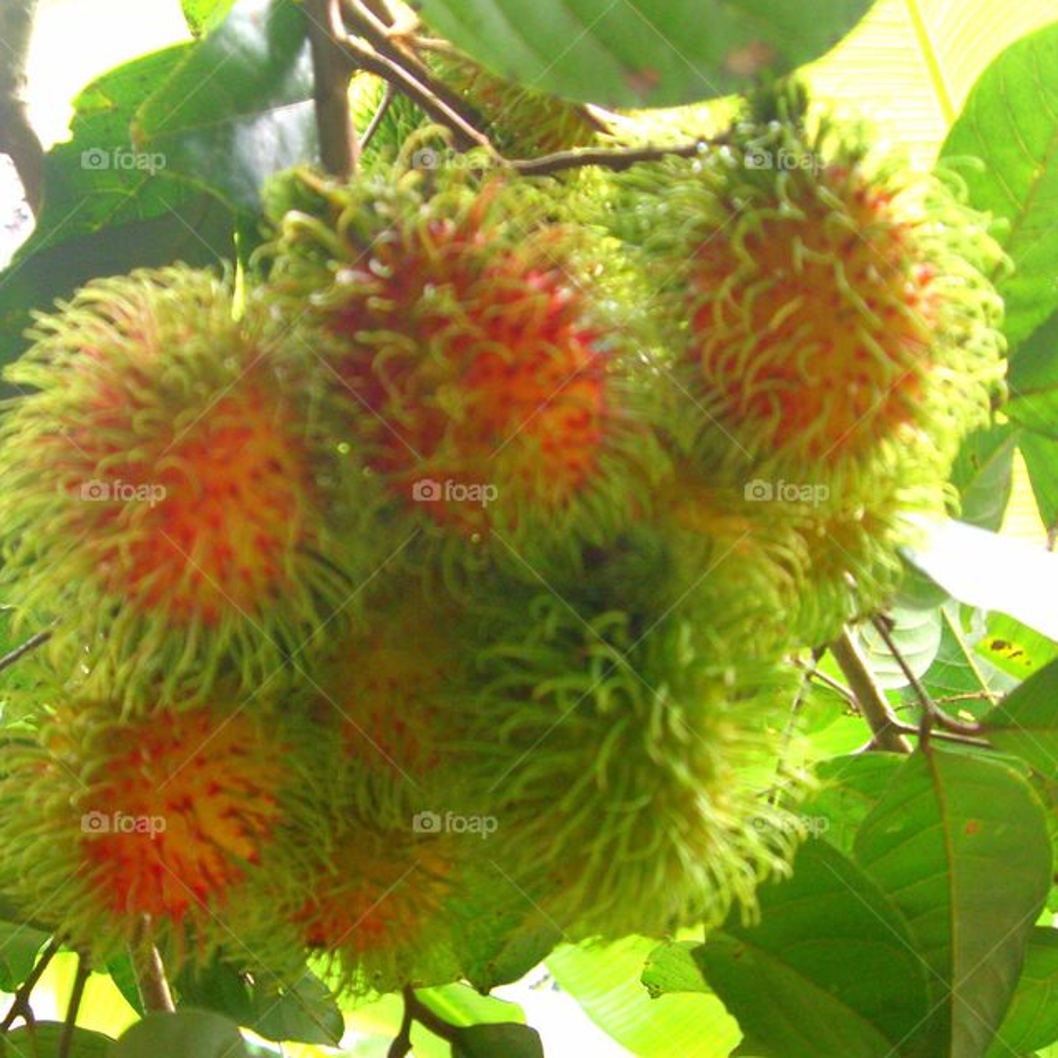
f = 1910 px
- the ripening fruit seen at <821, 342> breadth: 45 millimeters
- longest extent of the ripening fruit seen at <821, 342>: 67 millimeters
